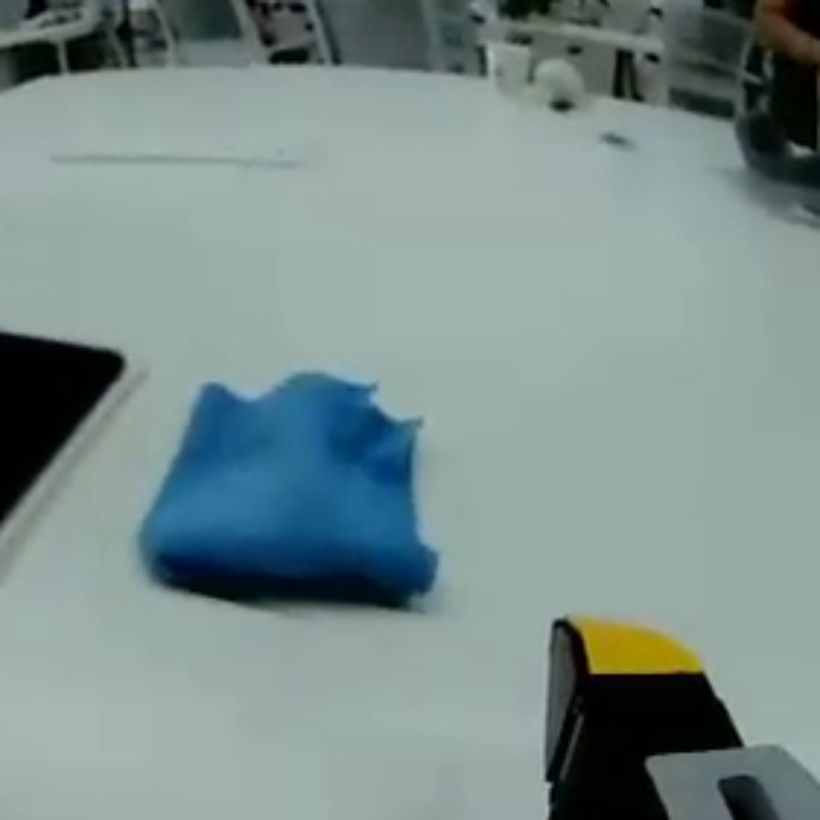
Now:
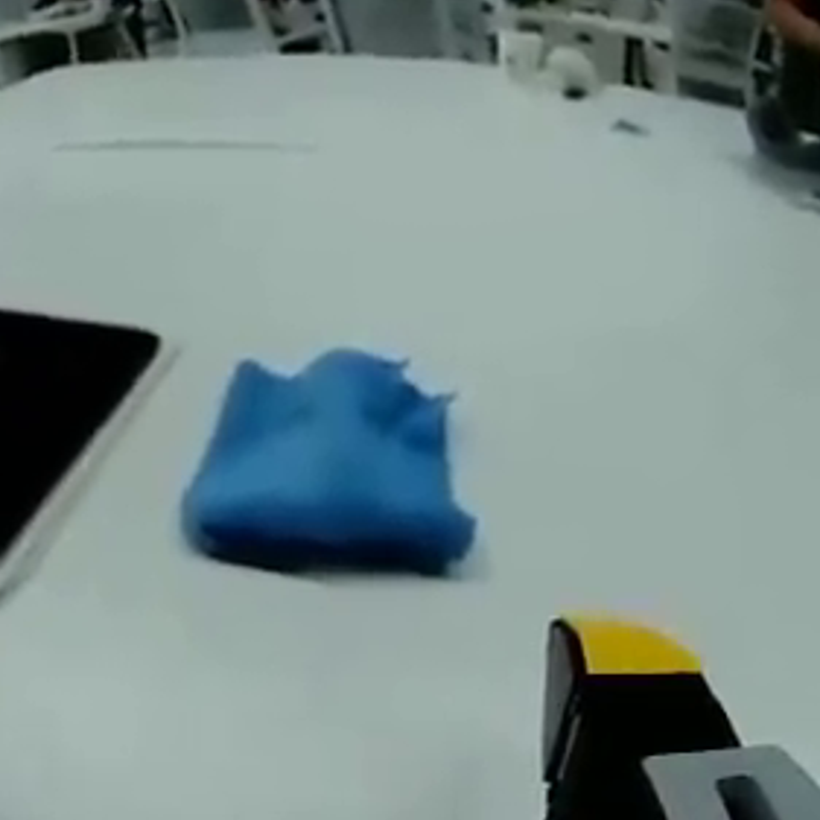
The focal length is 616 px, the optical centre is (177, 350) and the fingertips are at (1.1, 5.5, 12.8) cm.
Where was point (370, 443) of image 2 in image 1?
[334, 472]
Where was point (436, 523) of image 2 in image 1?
[398, 557]
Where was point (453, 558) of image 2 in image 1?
[416, 592]
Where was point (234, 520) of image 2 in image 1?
[192, 551]
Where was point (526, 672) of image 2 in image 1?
[511, 691]
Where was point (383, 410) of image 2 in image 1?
[349, 436]
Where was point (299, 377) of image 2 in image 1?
[263, 402]
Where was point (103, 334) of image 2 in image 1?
[69, 352]
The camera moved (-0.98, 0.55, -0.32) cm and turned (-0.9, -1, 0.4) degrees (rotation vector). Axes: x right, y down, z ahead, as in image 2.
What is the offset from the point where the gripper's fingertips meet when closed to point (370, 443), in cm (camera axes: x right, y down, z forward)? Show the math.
Same point in image 1: (334, 472)
Lens distortion: too large to triangulate
Depth ~ 20.4 cm
Right of the camera ~ 6.7 cm
Down from the camera ~ 3.2 cm
Offset = (right, down, depth) - fingertips = (6.7, 3.2, 20.4) - (1.1, 5.5, 12.8) = (5.6, -2.3, 7.6) cm
Between the fingers? no
